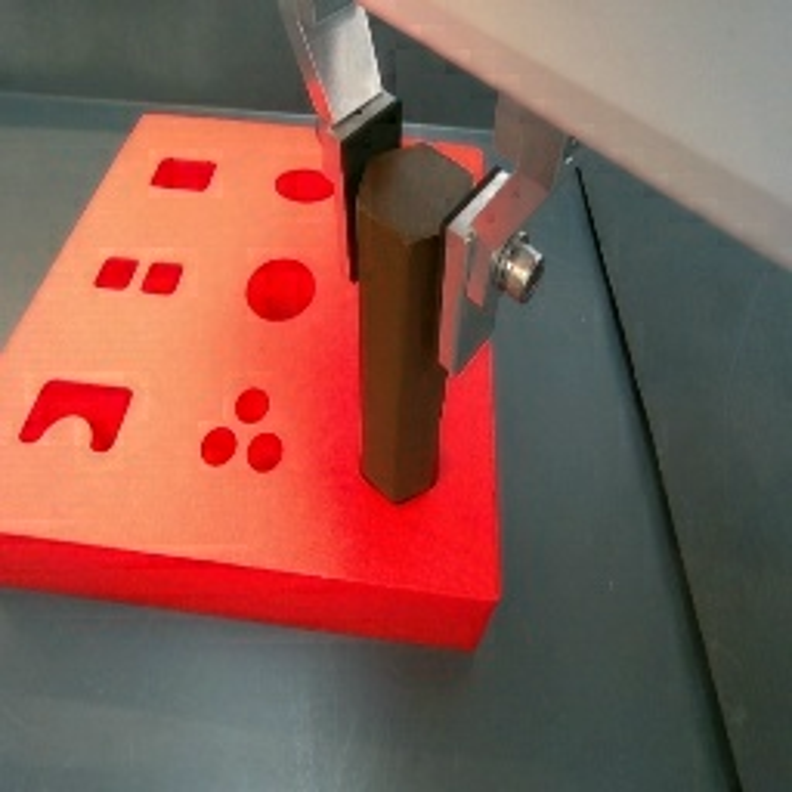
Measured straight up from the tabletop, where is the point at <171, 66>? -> It's 2.3 cm up.
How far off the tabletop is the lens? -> The camera is at 22.3 cm.
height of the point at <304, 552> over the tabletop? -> Its height is 4.9 cm.
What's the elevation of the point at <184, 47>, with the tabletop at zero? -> Its height is 3.5 cm.
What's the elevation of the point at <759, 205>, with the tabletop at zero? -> Its height is 18.9 cm.
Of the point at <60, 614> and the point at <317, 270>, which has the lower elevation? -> It's the point at <60, 614>.
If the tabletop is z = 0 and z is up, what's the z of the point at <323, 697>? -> It's 0.0 cm up.
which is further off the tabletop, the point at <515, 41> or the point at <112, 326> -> The point at <515, 41> is higher.
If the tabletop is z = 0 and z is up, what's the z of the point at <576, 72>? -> It's 19.2 cm up.
